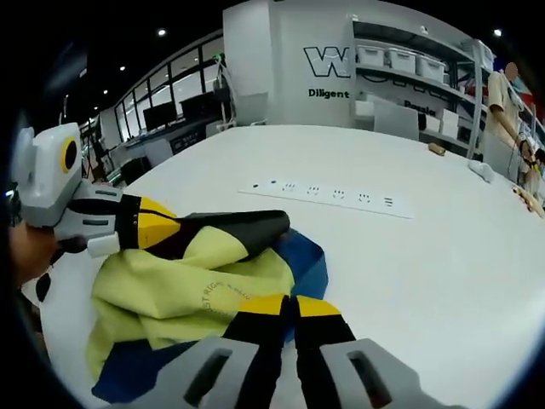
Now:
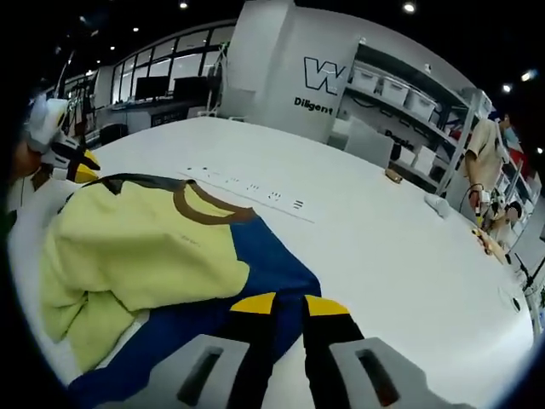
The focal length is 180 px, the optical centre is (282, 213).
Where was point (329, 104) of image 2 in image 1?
[343, 88]
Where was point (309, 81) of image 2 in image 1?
[316, 70]
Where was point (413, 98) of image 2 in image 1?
[421, 63]
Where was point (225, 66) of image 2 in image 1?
[228, 76]
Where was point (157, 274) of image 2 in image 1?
hidden
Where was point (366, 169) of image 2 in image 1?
[412, 147]
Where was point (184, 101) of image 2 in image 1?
[198, 120]
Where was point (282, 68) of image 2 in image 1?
[285, 64]
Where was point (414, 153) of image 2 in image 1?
[438, 119]
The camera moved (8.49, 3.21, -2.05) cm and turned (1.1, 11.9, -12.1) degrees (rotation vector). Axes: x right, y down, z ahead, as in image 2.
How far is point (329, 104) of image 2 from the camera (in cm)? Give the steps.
Same point in image 1: (343, 88)
Lens distortion: too large to triangulate
Depth by eye ≈ 197.4 cm
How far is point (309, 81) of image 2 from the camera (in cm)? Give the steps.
Same point in image 1: (316, 70)
Lens distortion: too large to triangulate
Depth by eye ≈ 187.4 cm
